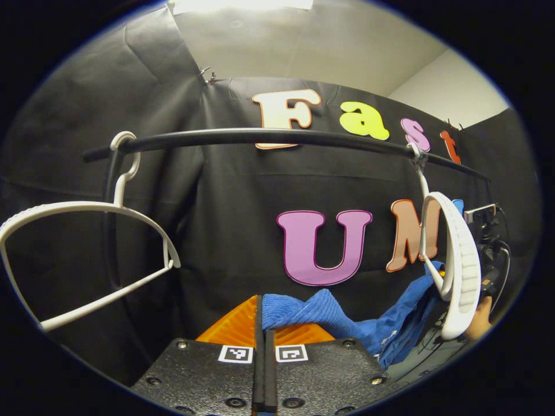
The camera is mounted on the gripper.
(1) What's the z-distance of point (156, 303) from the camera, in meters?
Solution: about 0.34 meters
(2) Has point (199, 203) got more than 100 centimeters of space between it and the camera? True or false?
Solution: false
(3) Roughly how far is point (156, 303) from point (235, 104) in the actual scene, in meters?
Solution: about 0.83 meters
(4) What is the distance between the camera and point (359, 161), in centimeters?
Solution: about 60 centimeters
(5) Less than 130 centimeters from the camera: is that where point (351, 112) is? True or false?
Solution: true
